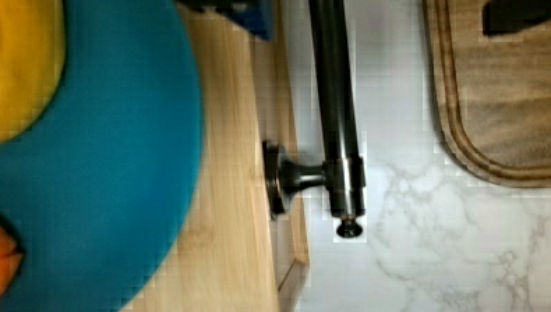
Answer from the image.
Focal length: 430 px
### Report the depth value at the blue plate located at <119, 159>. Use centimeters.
23.8 cm

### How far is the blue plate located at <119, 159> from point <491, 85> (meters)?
0.256 m

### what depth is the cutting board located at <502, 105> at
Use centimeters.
30.5 cm

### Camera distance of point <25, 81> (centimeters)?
21.0 cm

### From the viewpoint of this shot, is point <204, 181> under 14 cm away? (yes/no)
no

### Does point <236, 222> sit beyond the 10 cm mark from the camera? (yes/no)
yes

